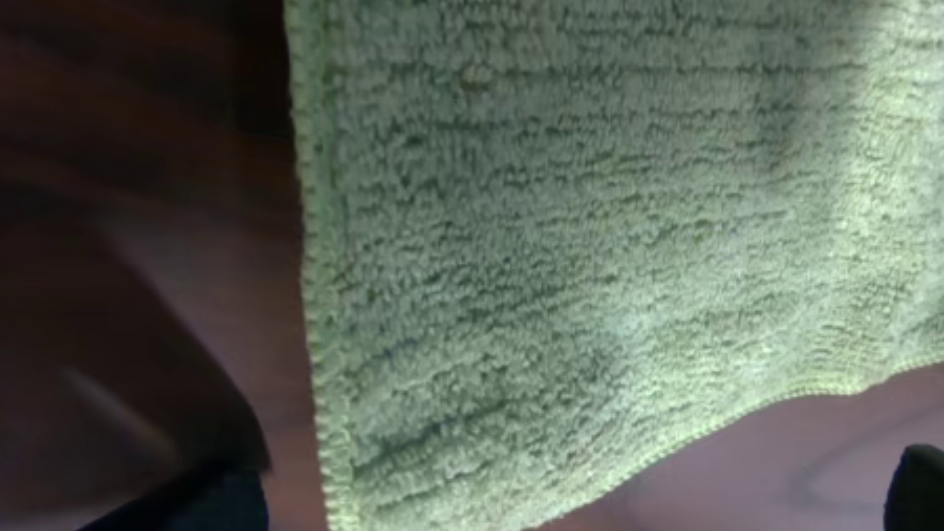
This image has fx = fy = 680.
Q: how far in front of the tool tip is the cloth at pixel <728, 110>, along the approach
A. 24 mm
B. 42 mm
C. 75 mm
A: B
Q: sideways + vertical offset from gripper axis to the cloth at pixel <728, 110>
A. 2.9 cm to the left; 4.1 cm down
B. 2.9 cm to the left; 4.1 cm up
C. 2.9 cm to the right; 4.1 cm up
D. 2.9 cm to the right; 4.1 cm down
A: C
